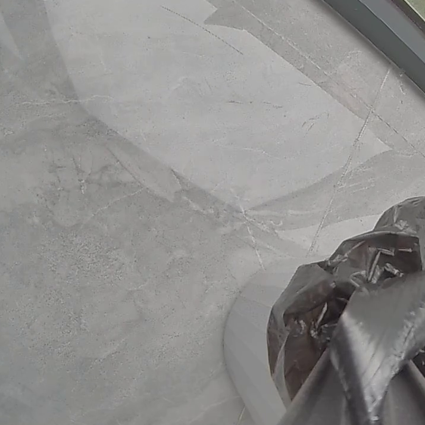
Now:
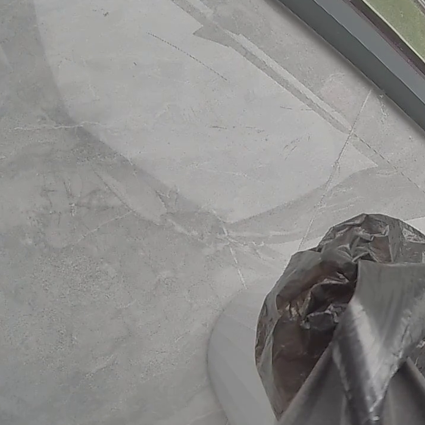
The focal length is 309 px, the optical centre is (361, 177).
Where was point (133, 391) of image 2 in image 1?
[144, 378]
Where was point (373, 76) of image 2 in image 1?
[392, 54]
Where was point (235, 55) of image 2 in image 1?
[252, 29]
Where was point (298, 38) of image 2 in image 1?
[316, 14]
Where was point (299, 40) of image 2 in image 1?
[317, 16]
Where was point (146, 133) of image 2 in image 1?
[160, 106]
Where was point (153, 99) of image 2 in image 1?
[168, 73]
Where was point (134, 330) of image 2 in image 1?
[146, 312]
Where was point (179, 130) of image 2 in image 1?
[194, 104]
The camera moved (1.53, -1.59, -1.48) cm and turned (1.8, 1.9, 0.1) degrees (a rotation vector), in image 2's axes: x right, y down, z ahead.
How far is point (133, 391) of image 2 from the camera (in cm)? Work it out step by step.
In image 1: (144, 378)
Lens distortion: too large to triangulate
Estimated depth ≈ 23.2 cm
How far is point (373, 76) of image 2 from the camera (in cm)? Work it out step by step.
In image 1: (392, 54)
Lens distortion: too large to triangulate
Estimated depth ≈ 52.5 cm
